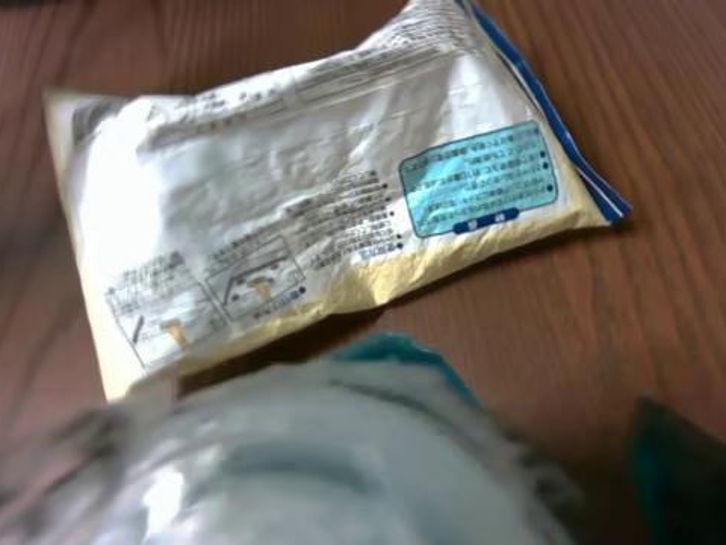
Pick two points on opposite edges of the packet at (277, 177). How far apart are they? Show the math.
Physical size ≈ 17.9 cm
Opposite edges: (74, 247), (541, 88)
Apparent size = sqrt((541 - 74)^2 + (247 - 88)^2) = 493 px
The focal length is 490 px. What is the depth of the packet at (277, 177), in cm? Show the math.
Distance = focal length * physical size / apparent size = 490 * 17.9 / 493 = 17.8 cm
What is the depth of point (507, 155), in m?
0.183
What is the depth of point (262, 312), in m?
0.178
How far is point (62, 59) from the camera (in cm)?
30.7
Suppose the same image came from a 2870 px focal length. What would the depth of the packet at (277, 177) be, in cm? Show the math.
Distance = focal length * physical size / apparent size = 2870 * 17.9 / 493 = 104.2 cm
